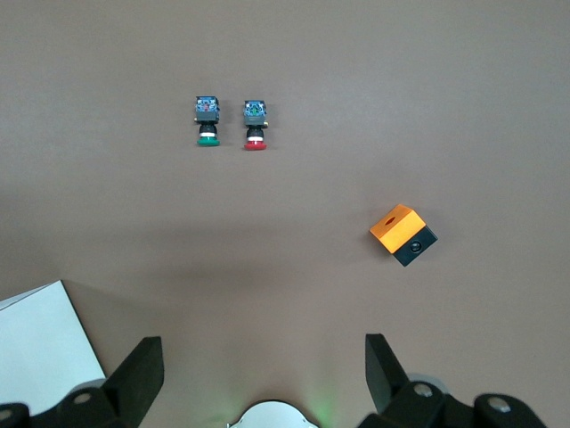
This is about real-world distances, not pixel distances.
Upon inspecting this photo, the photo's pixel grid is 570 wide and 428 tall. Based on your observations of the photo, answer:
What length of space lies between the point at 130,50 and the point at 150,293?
17.28 inches

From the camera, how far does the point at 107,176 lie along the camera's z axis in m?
0.622

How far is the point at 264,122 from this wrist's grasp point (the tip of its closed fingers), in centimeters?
46.8

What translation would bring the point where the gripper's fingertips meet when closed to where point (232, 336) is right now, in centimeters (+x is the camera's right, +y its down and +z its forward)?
(-9.7, 17.7, 50.8)

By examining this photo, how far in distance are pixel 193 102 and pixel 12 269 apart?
473 mm

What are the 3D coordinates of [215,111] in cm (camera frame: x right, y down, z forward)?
(-12.0, -17.2, 57.3)

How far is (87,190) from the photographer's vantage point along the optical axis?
2.056ft

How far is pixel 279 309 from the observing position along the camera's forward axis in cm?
66.1

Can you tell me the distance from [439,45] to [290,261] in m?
0.453

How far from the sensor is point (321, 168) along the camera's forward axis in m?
0.614

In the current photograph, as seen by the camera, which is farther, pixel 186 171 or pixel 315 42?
pixel 186 171

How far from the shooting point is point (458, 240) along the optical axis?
2.073ft

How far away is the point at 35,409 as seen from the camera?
20.09 inches

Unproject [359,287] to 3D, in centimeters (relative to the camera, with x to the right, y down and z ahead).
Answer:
(13.6, 13.6, 65.0)

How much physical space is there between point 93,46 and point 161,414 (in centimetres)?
71.2

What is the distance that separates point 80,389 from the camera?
10.8 centimetres

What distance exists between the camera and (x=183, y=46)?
58.2cm

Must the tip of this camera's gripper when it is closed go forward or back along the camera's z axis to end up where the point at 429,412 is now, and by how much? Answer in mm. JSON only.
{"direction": "back", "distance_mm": 70}

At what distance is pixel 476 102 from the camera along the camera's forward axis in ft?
1.935

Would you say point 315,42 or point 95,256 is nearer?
point 315,42

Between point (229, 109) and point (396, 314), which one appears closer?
point (229, 109)

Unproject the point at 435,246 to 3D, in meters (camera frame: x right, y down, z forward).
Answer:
(0.275, 0.058, 0.635)

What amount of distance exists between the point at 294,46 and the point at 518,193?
0.474 m

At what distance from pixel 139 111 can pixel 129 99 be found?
27 mm

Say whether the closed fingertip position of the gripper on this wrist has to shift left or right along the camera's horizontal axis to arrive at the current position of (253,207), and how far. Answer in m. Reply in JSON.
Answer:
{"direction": "left", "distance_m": 0.050}
